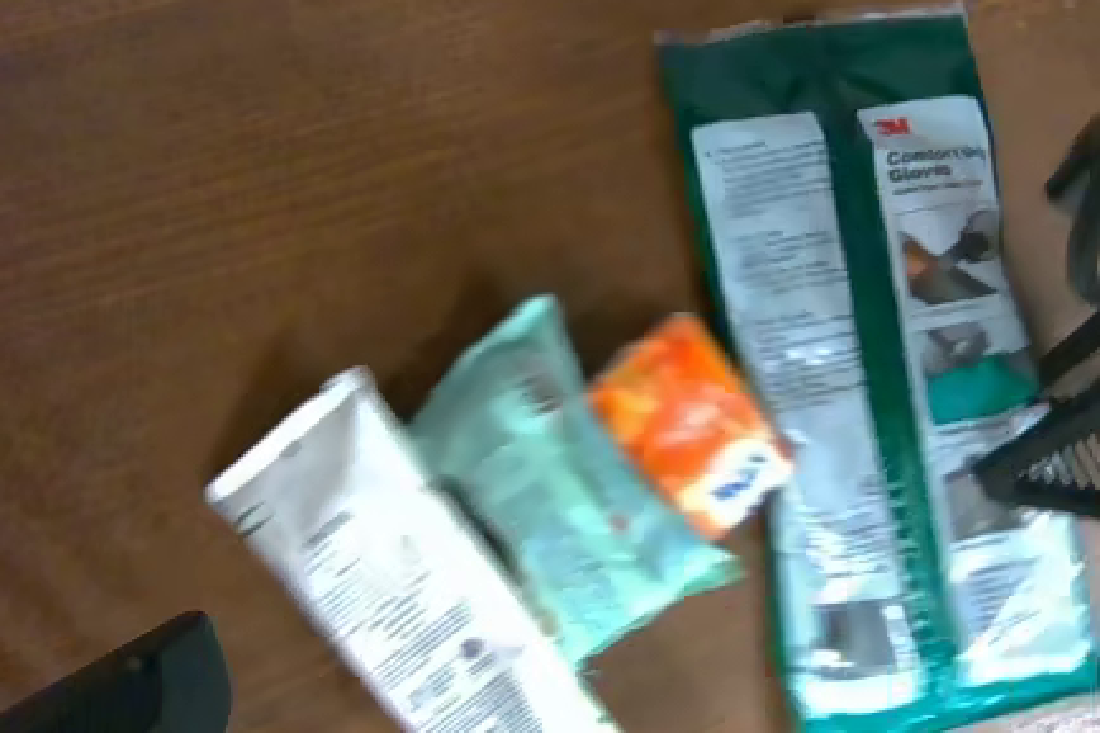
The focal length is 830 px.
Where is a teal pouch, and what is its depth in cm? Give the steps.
Position in the image: (607, 556)
Opposite edges: (469, 352), (654, 615)
Size in pixels = √((654 - 469)² + (615 - 352)²) = 322 px
True size ≈ 11.7 cm
Distance from the camera = focal length · true size / size in pixels = 830 · 11.7 / 322 = 30.2 cm
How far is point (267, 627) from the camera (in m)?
0.30
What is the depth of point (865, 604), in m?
0.33
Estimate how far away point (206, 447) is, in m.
0.30
